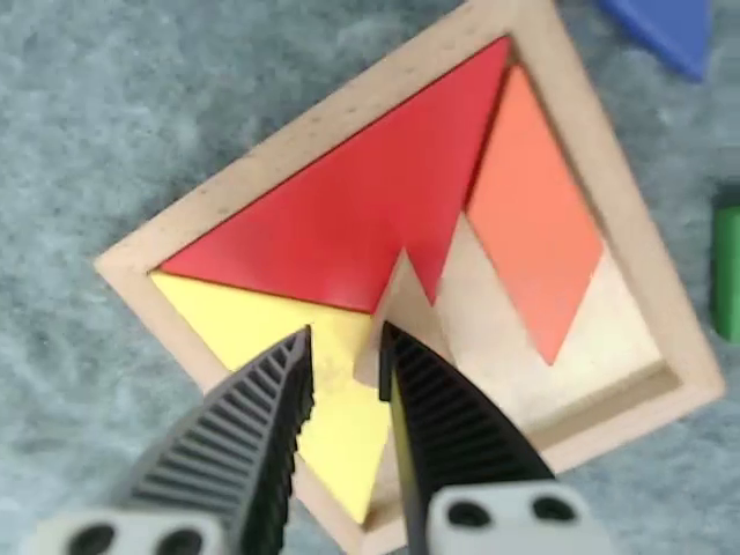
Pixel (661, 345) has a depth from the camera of 13 cm.
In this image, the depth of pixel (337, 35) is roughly 11 cm.
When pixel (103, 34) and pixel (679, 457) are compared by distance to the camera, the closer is pixel (103, 34).
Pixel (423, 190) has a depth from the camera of 11 cm.
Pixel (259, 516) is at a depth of 8 cm.
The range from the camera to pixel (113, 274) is 12 cm.
